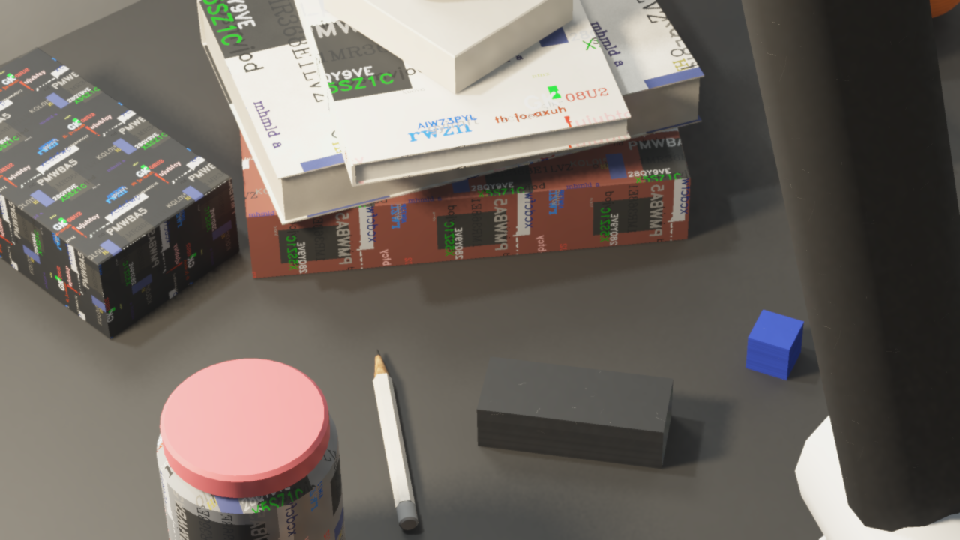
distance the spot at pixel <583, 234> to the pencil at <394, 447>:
0.6 feet
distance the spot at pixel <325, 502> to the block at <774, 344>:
1.0 feet
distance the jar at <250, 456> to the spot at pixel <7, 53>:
2.1 feet
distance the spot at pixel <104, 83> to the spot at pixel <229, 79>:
0.4 feet
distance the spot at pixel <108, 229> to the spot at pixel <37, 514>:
0.5 feet
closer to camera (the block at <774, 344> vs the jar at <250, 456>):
the jar
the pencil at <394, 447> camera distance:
4.5 feet
